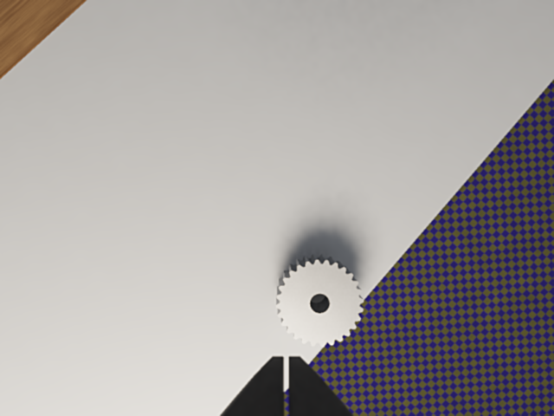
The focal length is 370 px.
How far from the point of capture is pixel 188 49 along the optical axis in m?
0.229

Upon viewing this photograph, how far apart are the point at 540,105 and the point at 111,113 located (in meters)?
1.213

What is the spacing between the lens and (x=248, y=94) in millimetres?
230

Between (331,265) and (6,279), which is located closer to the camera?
(331,265)

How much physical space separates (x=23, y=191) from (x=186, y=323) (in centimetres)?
13.2

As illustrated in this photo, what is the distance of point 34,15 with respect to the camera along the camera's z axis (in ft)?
0.744

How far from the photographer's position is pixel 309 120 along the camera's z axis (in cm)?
23.1

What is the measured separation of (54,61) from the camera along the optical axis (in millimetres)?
229

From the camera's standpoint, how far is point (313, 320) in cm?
21.4

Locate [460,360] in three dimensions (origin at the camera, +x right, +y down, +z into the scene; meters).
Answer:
(0.538, 0.449, 1.086)

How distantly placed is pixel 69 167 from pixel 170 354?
13.4 cm

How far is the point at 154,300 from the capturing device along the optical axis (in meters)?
0.235

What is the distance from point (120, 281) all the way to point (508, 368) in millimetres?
1232

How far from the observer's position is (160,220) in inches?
9.18

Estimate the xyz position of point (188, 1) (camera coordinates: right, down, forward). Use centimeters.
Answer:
(-5.5, -12.7, 22.8)
